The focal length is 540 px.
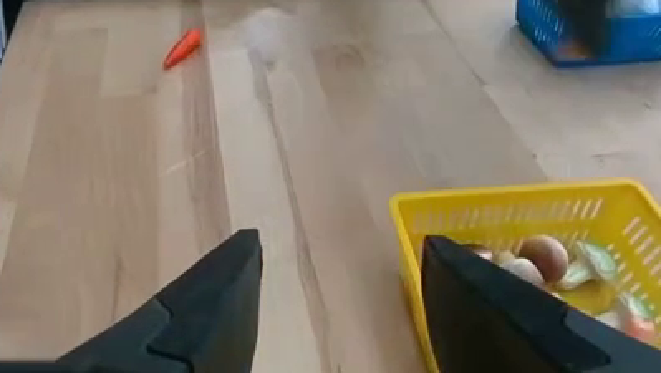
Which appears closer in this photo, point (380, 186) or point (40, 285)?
point (40, 285)

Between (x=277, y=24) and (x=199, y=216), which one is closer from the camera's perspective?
(x=199, y=216)

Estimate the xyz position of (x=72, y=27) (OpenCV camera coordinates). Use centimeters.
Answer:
(-25.2, -15.5, 50.0)

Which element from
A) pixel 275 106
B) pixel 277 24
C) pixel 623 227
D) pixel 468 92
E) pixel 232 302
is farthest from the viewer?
pixel 277 24

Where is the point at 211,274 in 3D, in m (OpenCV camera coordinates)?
(-0.018, 0.013, 0.082)

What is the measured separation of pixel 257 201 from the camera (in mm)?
366

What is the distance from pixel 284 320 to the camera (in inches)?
12.06

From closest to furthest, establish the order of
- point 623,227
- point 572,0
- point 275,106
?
point 572,0 < point 623,227 < point 275,106

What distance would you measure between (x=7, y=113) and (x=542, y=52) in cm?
47.8

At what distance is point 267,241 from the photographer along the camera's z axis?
1.129 feet

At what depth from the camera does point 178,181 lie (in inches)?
14.69

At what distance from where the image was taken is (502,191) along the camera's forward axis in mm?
312

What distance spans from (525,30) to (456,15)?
7.1 cm

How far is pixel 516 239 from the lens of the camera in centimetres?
33.3

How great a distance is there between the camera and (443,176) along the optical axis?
1.302 ft

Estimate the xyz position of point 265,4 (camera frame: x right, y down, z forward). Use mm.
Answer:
(-69, -192, 556)

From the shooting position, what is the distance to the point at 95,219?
34.4cm

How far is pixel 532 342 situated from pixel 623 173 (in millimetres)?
397

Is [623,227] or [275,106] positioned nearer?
[623,227]

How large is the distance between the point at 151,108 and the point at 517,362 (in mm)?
401

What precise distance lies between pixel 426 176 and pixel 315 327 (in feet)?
0.48

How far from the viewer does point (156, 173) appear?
37.7 centimetres

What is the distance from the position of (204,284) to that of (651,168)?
17.02 inches
